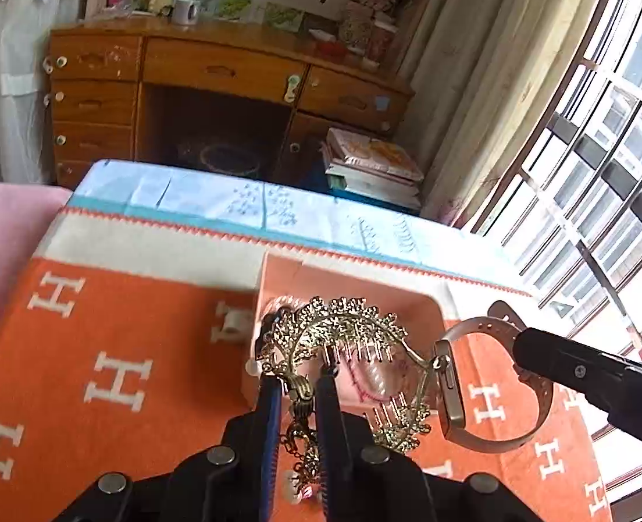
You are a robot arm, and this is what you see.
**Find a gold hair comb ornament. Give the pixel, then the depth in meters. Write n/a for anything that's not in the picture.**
343,329, 0.14 meters

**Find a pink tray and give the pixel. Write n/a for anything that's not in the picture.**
285,277

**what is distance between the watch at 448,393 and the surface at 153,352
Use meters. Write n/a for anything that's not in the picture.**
~0.22 meters

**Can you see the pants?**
no

